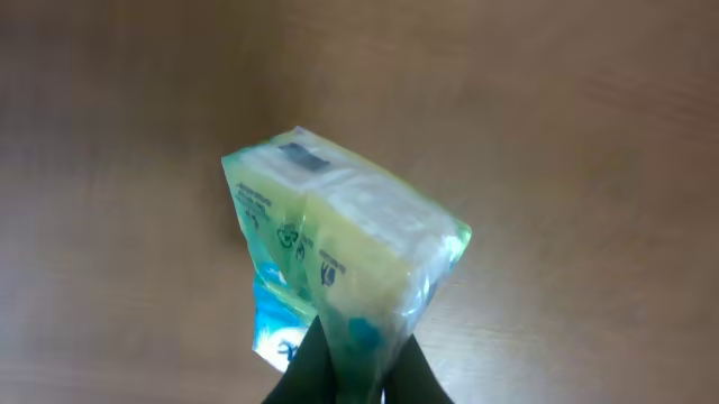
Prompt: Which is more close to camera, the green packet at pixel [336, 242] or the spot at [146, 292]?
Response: the green packet at pixel [336, 242]

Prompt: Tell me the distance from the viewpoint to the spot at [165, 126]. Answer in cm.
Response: 13.4 centimetres

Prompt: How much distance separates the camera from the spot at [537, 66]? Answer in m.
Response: 0.157 metres

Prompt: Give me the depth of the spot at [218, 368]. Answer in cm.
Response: 15.4 centimetres

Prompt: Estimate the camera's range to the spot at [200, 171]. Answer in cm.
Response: 13.9 centimetres

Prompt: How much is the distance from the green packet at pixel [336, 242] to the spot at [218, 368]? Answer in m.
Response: 0.118 metres

